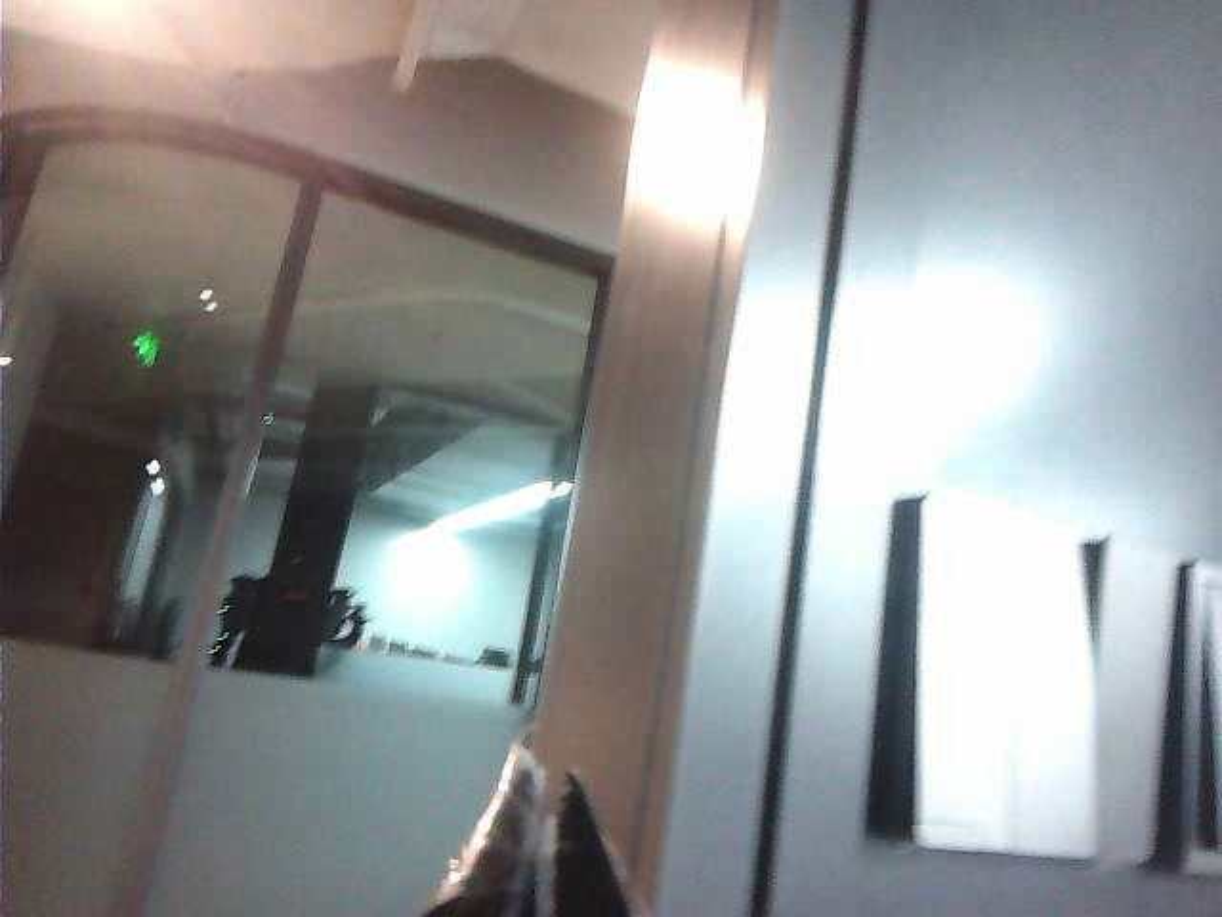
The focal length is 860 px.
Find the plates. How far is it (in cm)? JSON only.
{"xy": [1005, 669], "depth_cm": 22.5}
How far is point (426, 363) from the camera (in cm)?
252.6
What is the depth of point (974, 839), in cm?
21.1
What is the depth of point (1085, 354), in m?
0.271
